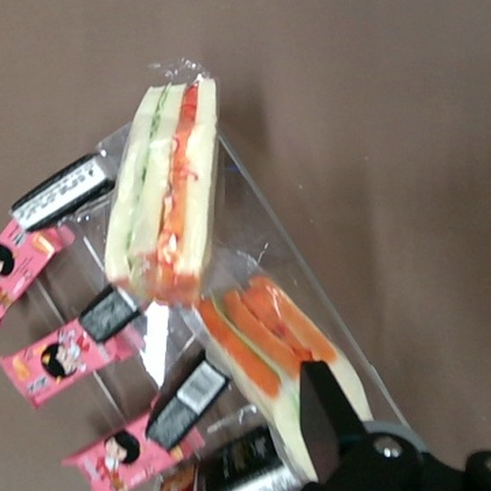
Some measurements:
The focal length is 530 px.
Before approaching the sandwich seen at (167, 192), the arm must first move 0 mm right and 33 mm up.
For the fingertips to be even with the sandwich seen at (167, 192), the arm must advance 130 mm.
